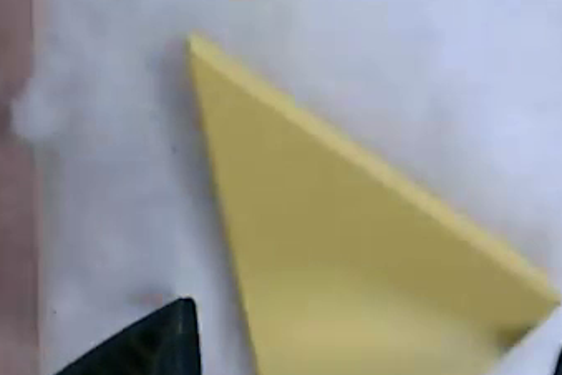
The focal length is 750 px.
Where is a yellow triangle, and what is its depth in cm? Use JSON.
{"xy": [352, 291], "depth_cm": 11.5}
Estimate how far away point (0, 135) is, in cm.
10.5
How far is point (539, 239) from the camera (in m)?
0.116
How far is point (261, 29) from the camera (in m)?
0.103
